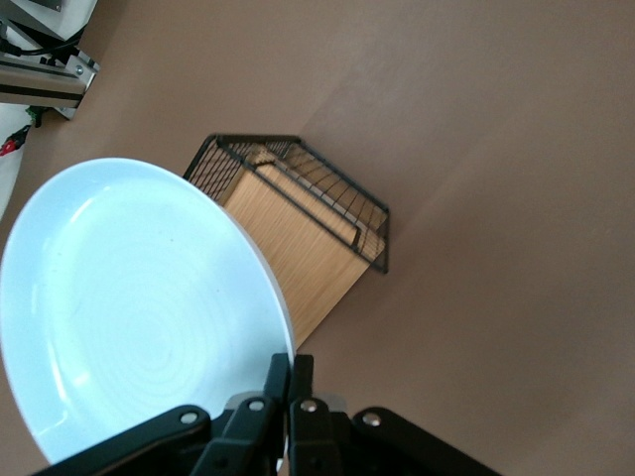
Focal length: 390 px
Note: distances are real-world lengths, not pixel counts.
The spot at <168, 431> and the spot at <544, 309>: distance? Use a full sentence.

The real-world distance between the spot at <168, 431> and the spot at <544, 309> is approximately 51.4 centimeters.

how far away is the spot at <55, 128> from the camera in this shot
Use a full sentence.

Relative to the camera, the spot at <55, 128> sits at a depth of 55.5 centimeters.

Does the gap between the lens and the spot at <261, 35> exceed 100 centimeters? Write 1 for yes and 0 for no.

0

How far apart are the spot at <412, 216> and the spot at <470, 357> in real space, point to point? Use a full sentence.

The real-world distance between the spot at <412, 216> and the spot at <470, 357> is approximately 21.7 centimeters.

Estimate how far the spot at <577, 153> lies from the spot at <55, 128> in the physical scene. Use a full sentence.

The distance of the spot at <55, 128> from the spot at <577, 153> is about 69.8 centimeters.

